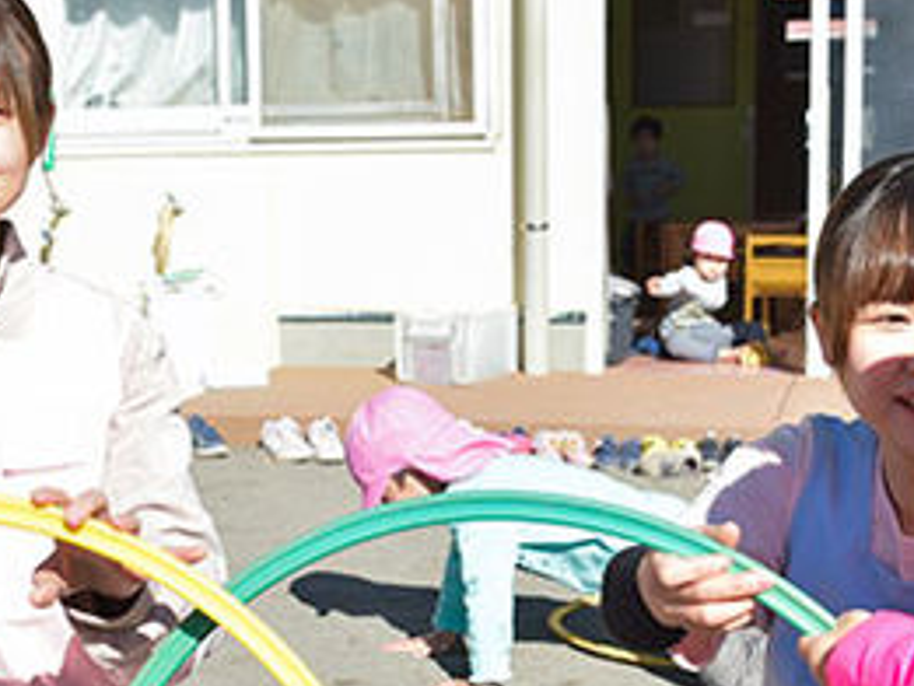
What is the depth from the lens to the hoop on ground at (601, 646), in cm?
515.6
